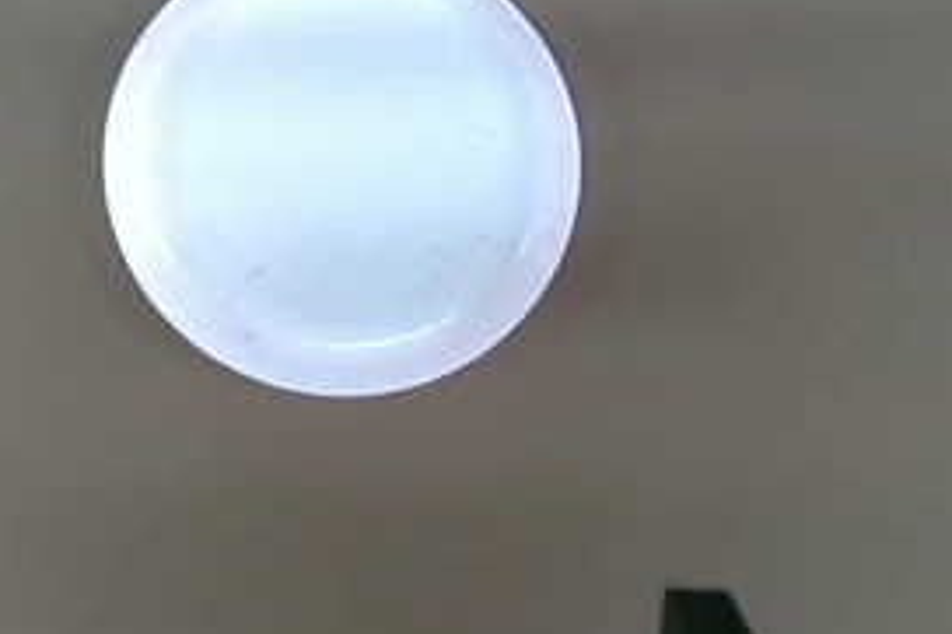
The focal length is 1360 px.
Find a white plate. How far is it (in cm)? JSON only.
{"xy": [337, 155], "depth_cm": 53.9}
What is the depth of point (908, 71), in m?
0.53
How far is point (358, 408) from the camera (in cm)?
56.7
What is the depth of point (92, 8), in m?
0.54
